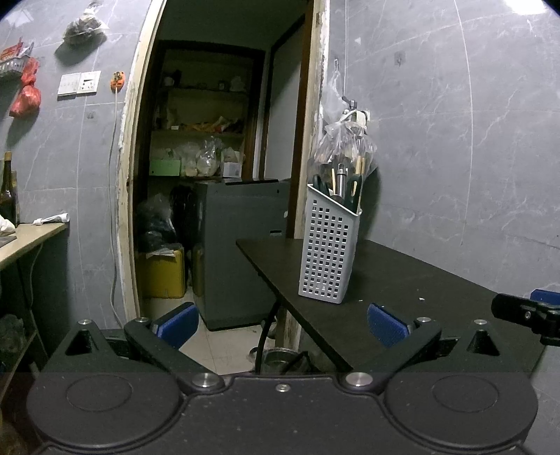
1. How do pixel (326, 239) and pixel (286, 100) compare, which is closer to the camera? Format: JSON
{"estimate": "pixel (326, 239)"}
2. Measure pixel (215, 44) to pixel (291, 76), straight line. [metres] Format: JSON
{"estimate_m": 0.96}
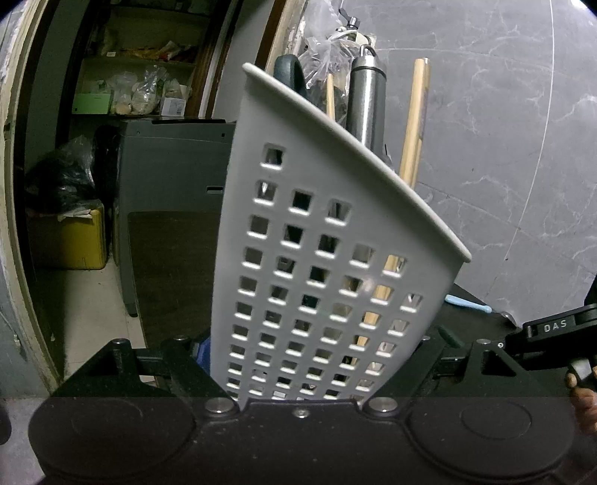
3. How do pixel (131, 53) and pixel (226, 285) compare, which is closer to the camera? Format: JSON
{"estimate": "pixel (226, 285)"}
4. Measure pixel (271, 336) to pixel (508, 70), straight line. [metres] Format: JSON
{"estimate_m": 0.58}
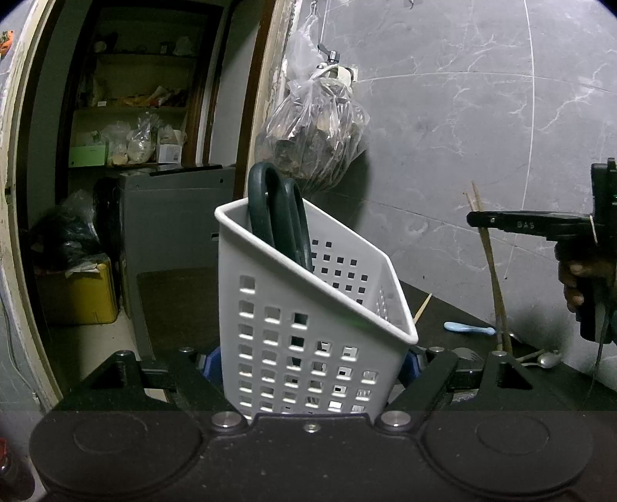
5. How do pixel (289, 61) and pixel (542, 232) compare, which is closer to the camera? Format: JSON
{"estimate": "pixel (542, 232)"}
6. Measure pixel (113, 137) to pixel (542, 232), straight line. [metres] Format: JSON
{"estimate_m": 2.05}
